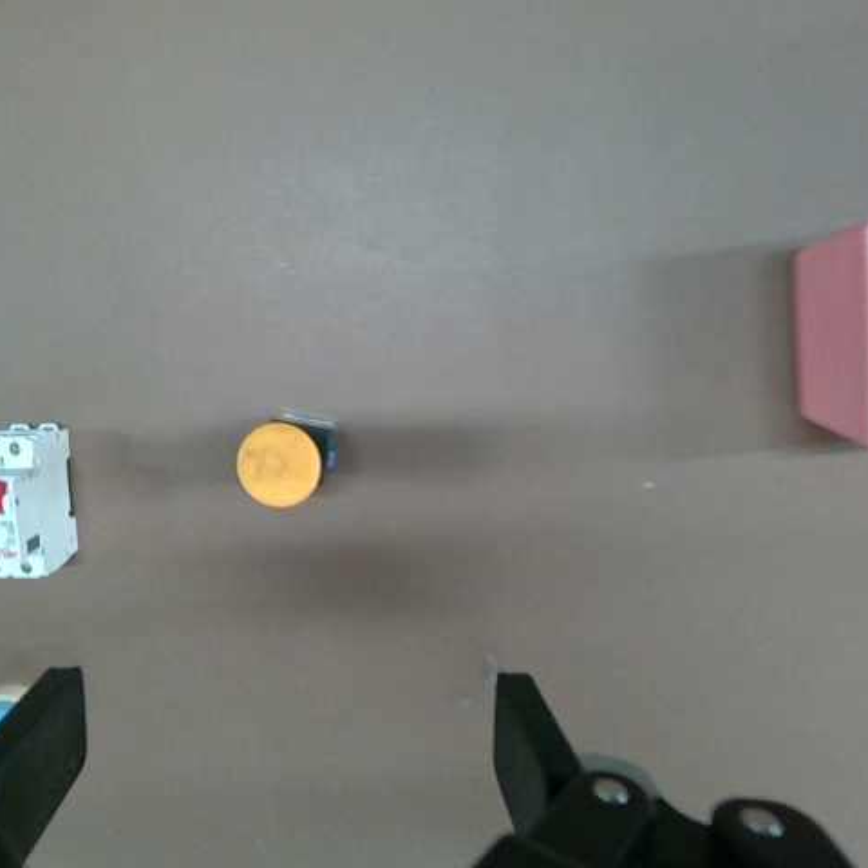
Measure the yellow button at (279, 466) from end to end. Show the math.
Physical size ≈ 3.9 cm
Endpoints: (279, 422), (279, 507)
Size in the image = 507 − 422 = 85 px
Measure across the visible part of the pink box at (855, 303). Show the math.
Physical size ≈ 9.8 cm
Endpoints: (855, 228), (855, 440)
Size in the image = 440 − 228 = 212 px
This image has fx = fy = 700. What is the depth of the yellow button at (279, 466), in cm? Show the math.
Distance = focal length × physical size ÷ size in the image = 700 × 3.9 ÷ 85 = 32.1 cm
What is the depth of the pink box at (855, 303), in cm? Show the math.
Distance = focal length × physical size ÷ size in the image = 700 × 9.8 ÷ 212 = 32.4 cm
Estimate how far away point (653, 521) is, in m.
0.40
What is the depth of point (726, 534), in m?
0.39
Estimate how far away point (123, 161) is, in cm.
37.8
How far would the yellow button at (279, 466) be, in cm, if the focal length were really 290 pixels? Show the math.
Distance = focal length × physical size ÷ size in the image = 290 × 3.9 ÷ 85 = 13.3 cm
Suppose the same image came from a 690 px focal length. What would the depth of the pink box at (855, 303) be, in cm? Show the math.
Distance = focal length × physical size ÷ size in the image = 690 × 9.8 ÷ 212 = 31.9 cm
